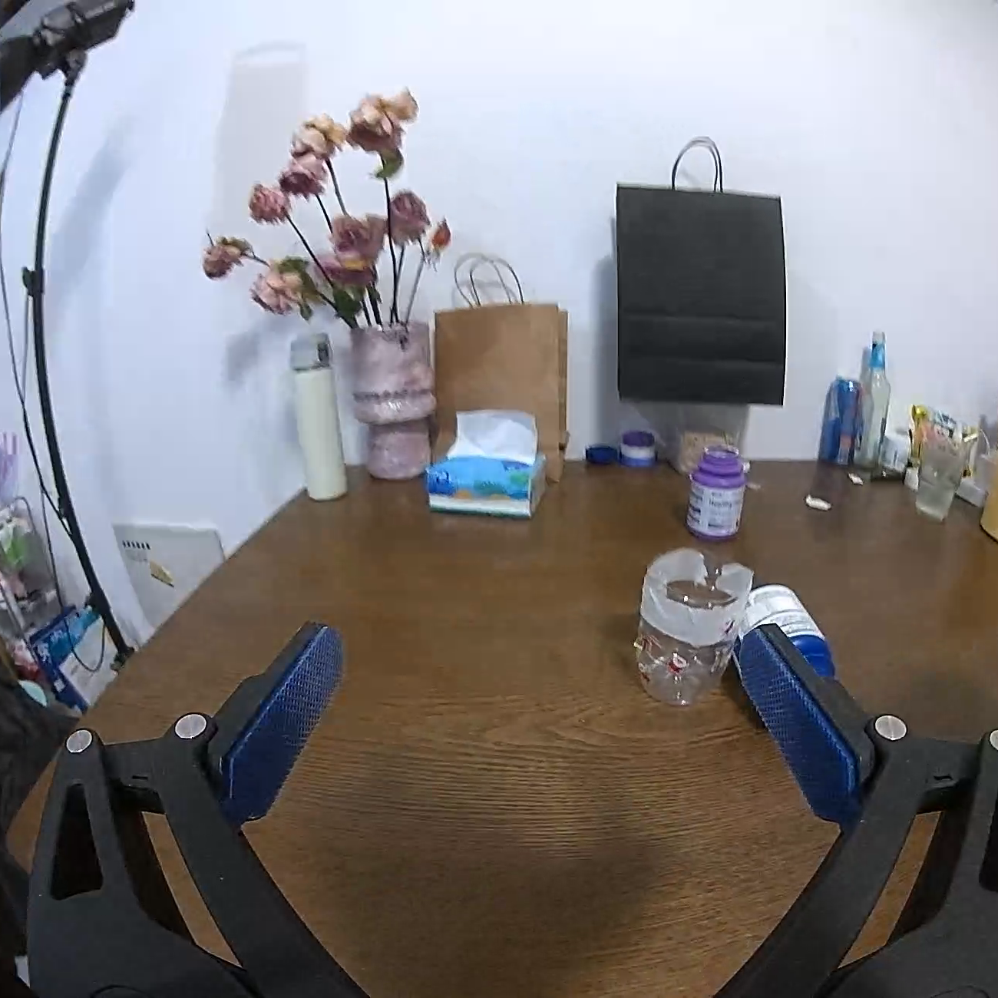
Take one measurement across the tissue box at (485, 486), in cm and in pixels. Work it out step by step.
True size ≈ 7.1 cm
Edges: (485, 457), (485, 513)
Size in the image = 513 − 457 = 56 px
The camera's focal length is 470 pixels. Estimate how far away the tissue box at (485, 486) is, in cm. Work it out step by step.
Depth = focal length × true size / size in the image = 470 × 7.1 / 56 = 59.6 cm
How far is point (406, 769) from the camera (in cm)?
23.8
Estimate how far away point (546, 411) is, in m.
0.690
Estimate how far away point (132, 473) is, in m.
0.822
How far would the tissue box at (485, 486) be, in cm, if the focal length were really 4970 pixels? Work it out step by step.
Depth = focal length × true size / size in the image = 4970 × 7.1 / 56 = 630.1 cm
